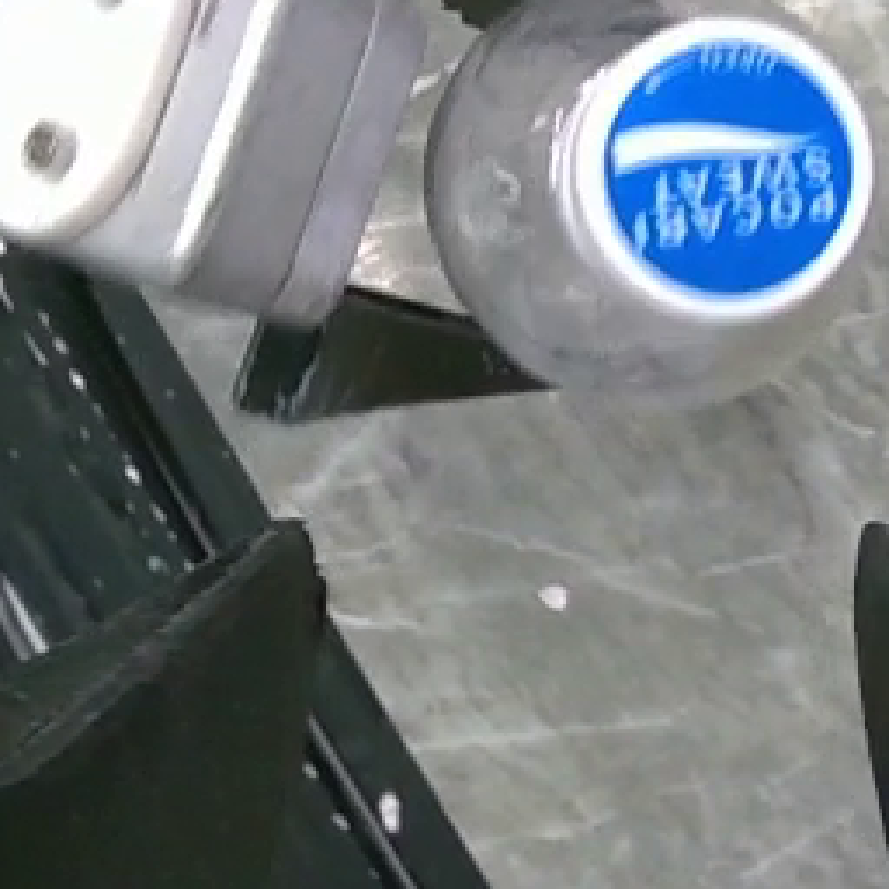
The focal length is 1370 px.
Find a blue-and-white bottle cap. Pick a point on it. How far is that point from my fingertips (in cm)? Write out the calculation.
Where the fingertips would meet: pixel (581, 557), depth ~ 14.9 cm
Blue-and-white bottle cap: pixel (724, 151), depth ~ 13.1 cm
Forward = object depth - fingertip depth = 13.1 - 14.9 = -1.8 cm
Right of the fingertips ~ 1.4 cm
Down from the fingertips ~ -4.1 cm
Total distance = sqrt(forward**2 + right**2 + down**2) = sqrt((-1.8)**2 + 1.4**2 + (-4.1)**2) = 4.7 cm
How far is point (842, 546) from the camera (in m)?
0.458
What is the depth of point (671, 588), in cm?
46.4
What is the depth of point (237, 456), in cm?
47.6
